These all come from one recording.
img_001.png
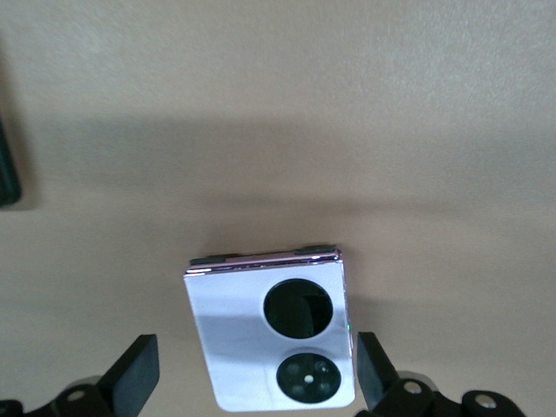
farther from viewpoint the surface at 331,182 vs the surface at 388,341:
The surface at 388,341
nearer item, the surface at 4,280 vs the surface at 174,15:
The surface at 174,15
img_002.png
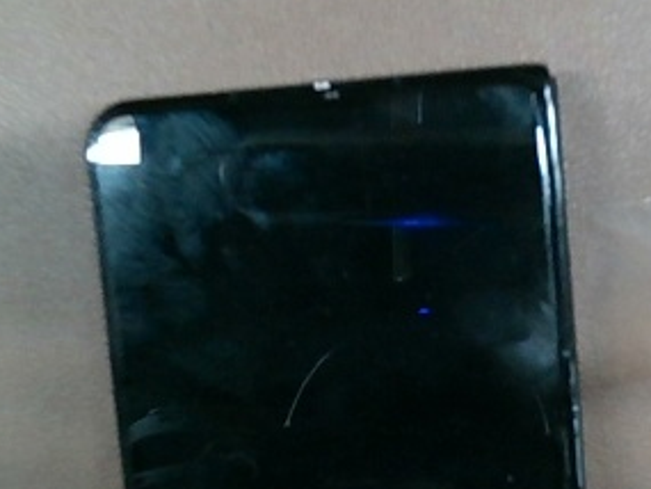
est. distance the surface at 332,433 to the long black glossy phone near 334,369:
1.0 centimetres
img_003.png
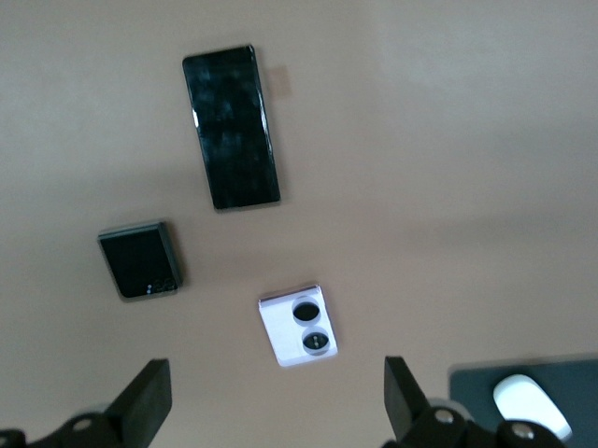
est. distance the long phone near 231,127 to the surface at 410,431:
33.3 centimetres
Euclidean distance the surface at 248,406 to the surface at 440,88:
45.0 centimetres
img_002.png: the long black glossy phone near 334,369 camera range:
13.5 centimetres
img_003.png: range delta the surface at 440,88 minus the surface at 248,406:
-11.6 centimetres
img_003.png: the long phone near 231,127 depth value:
37.2 centimetres
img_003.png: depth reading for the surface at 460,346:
45.0 centimetres
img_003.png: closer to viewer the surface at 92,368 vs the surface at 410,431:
The surface at 410,431
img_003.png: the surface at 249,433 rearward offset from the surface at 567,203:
9.6 centimetres
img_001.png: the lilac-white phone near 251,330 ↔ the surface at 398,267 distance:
7.7 centimetres
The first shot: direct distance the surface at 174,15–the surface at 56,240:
12.5 centimetres
